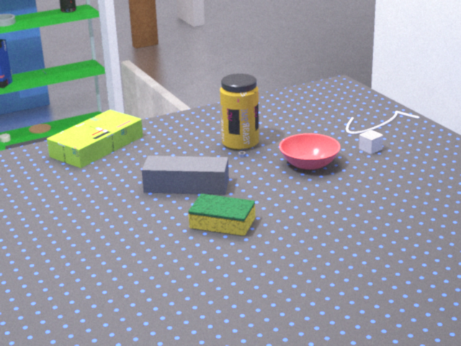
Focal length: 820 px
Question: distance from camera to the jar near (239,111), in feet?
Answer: It's roughly 5.1 ft from the lens.

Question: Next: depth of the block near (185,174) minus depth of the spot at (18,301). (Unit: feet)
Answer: 0.8 ft.

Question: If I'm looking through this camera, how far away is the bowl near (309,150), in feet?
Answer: Estimated at 5.1 ft.

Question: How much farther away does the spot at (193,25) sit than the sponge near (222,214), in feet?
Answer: The gap is 11.9 ft.

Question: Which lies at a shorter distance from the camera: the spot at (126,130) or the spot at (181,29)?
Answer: The nearer one is the spot at (126,130).

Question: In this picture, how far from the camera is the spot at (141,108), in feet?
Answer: I'd say 10.7 ft.

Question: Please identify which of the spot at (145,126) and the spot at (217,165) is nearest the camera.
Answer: Pretty sure it's the spot at (217,165).

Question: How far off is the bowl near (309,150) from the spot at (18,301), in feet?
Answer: About 2.1 ft, straight-line.

